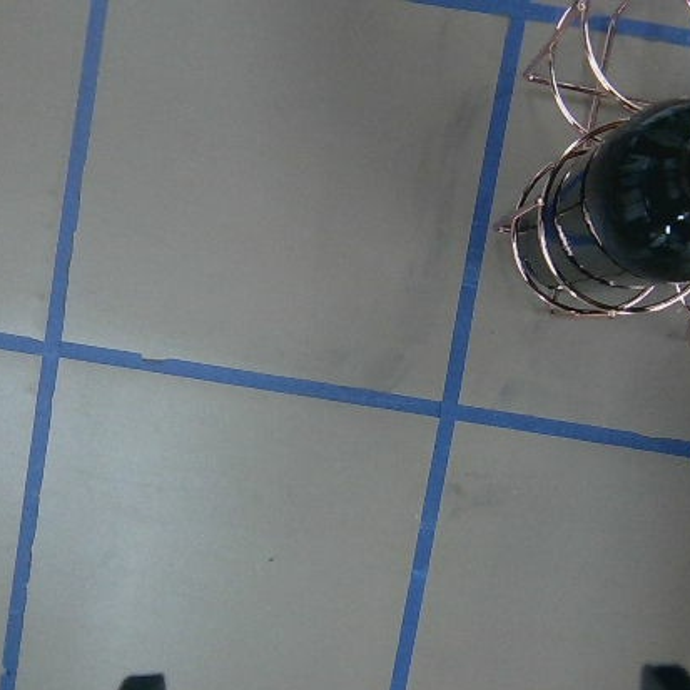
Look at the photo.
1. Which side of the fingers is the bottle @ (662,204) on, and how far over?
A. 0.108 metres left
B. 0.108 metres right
B
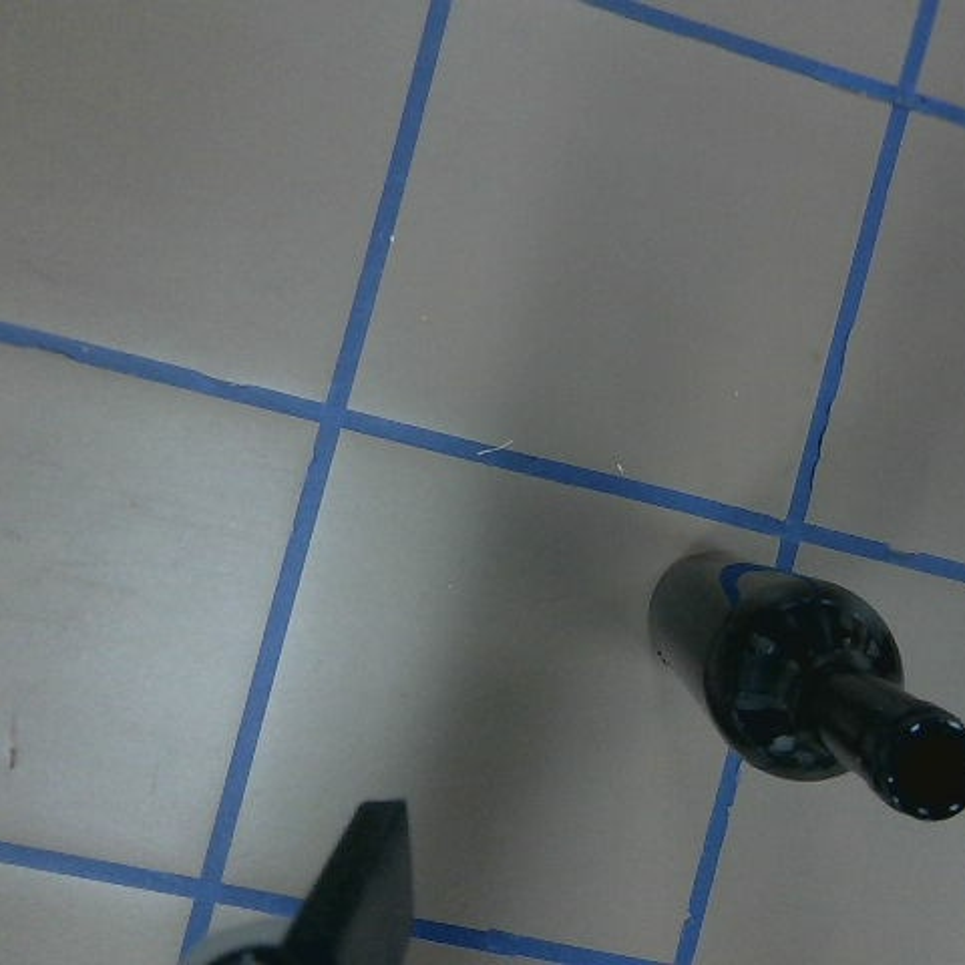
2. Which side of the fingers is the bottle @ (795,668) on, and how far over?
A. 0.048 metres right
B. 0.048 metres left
A
